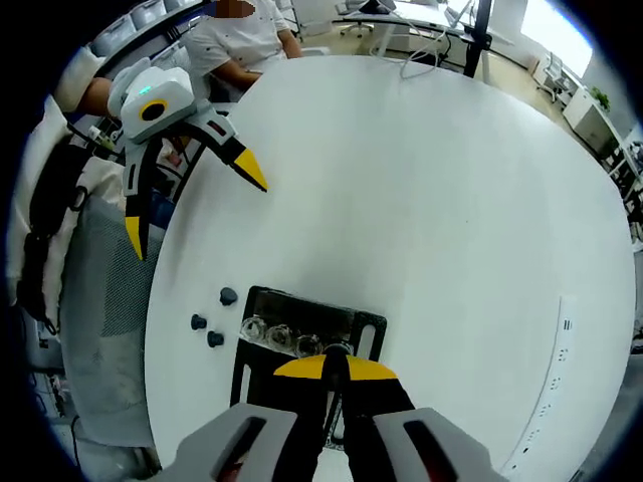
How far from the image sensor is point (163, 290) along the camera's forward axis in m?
0.226

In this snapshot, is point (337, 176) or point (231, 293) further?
point (337, 176)

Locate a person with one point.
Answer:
(240, 41)

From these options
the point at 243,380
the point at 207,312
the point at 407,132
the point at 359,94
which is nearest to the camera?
the point at 243,380

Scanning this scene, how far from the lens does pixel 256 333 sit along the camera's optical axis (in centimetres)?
14.7

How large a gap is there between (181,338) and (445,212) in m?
0.350

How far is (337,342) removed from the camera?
139mm

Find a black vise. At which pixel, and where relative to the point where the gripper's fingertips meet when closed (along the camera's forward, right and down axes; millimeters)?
(301, 302), offset (33, -27, -25)

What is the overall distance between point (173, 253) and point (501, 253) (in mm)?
417

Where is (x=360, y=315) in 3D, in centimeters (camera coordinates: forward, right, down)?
(18.5, 2.5, 5.5)

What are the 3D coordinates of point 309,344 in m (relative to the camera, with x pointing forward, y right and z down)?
(0.141, -0.016, 0.064)

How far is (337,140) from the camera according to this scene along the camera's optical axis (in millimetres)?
246

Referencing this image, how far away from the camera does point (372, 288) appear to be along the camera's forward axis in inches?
7.68

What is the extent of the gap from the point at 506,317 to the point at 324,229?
22.5cm

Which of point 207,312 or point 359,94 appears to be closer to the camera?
point 207,312

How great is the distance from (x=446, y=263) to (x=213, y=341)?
0.255 meters

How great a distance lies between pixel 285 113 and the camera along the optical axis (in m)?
0.276

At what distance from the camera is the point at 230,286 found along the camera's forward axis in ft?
0.701

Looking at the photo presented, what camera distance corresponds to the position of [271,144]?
0.260 metres
